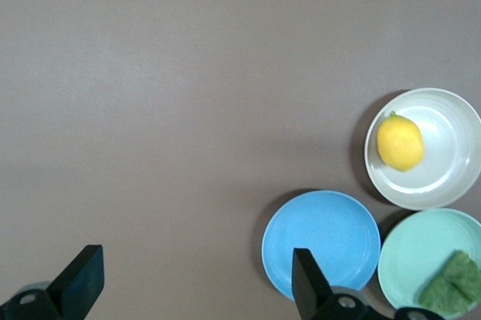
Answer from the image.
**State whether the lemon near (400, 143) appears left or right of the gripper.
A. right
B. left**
A

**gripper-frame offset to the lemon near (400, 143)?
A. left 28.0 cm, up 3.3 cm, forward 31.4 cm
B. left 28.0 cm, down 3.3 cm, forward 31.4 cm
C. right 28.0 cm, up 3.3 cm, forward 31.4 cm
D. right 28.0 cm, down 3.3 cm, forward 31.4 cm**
C

